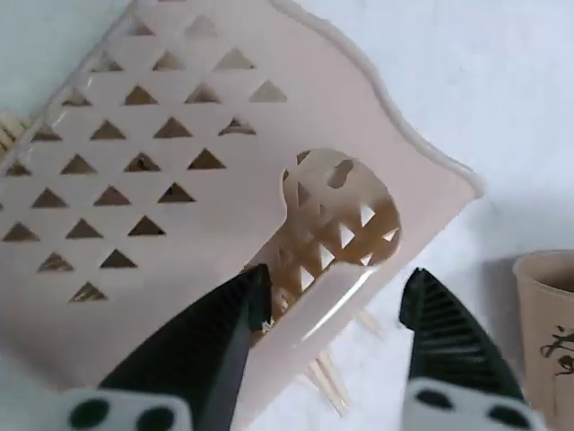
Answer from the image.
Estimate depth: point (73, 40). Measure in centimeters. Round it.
About 22 centimeters.
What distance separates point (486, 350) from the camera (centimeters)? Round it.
About 9 centimeters.
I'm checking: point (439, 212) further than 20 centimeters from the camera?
No.
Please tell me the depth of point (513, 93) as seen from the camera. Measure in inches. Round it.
About 9 inches.
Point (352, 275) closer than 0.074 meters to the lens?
No.
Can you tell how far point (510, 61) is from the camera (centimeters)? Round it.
About 22 centimeters.
